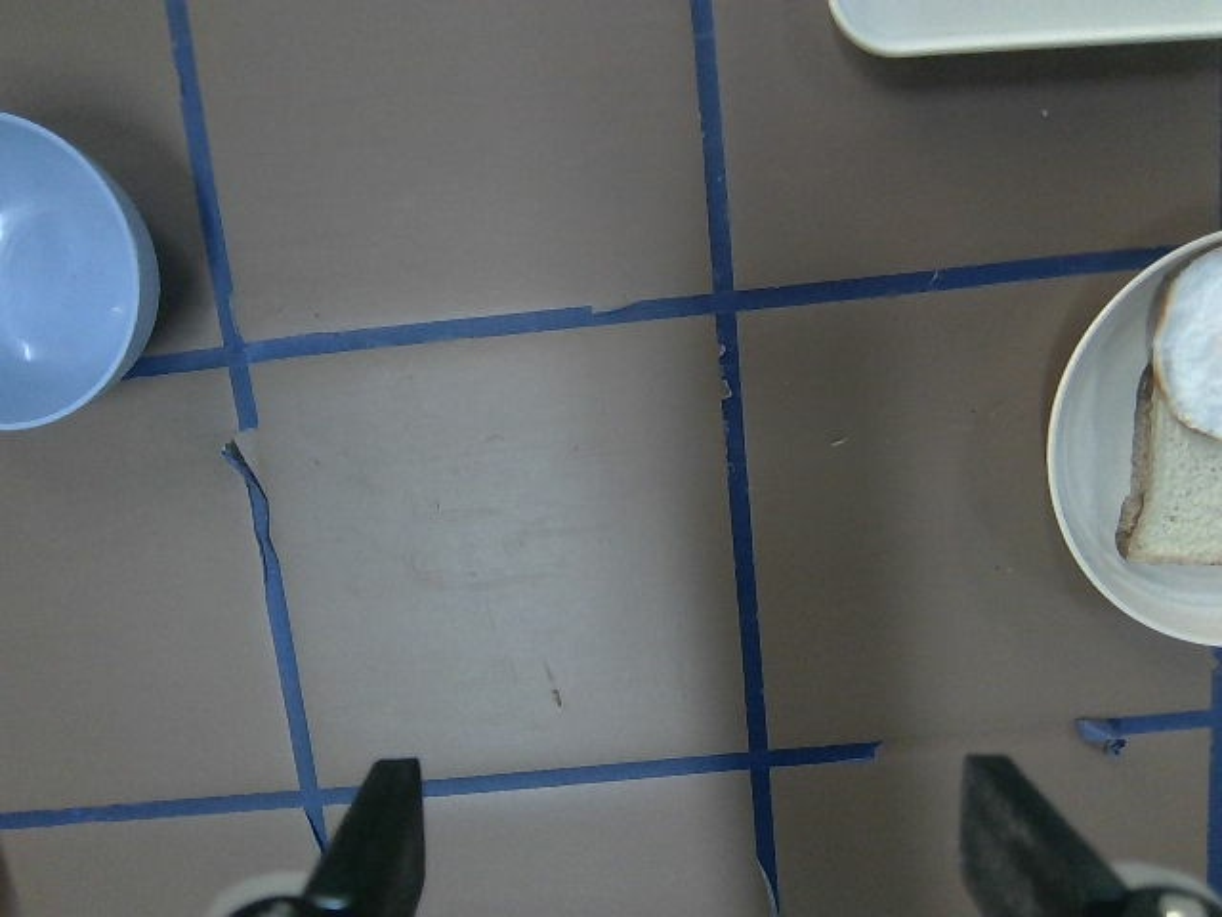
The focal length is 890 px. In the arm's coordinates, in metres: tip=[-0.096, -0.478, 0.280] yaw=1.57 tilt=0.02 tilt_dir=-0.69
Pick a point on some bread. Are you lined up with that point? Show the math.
Bread: at (1173, 505)
Going straight down, the gripper lands at: (652, 502)
Gap right in the picture ~ 0.249 m
Gap up in the picture ~ -0.002 m
Picture right, in the arm's axes = (cos(yaw), sin(yaw)) = (cos(1.57), sin(1.57)) = (0.001, 1.000)
Picture up, in the arm's axes = (-sin(yaw), cos(yaw)) = (-1.000, 0.001)
Move = gap right * picture right + gap up * picture up = 0.249 * (0.001, 1.000) + (-0.002) * (-1.000, 0.001) = (0.002, 0.249) m
Goal = tip + move = (-0.096, -0.478) + (0.002, 0.249) = (-0.094, -0.229) m
Length of the move = sqrt(0.002**2 + 0.249**2) = 0.249 m
Lined up (within 0.02 m)? 0.249 >= 0.02, so no
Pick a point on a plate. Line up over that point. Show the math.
Plate: at (1173, 600)
Going straight down, the gripper lands at: (652, 502)
Gap right in the picture ~ 0.256 m
Gap up in the picture ~ -0.051 m
Picture right, in the arm's axes = (cos(yaw), sin(yaw)) = (cos(1.57), sin(1.57)) = (0.001, 1.000)
Picture up, in the arm's axes = (-sin(yaw), cos(yaw)) = (-1.000, 0.001)
Move = gap right * picture right + gap up * picture up = 0.256 * (0.001, 1.000) + (-0.051) * (-1.000, 0.001) = (0.051, 0.256) m
Goal = tip + move = (-0.096, -0.478) + (0.051, 0.256) = (-0.045, -0.222) m
Length of the move = sqrt(0.051**2 + 0.256**2) = 0.261 m
Lined up before moving (within 0.02 m)? 0.261 >= 0.02, so no
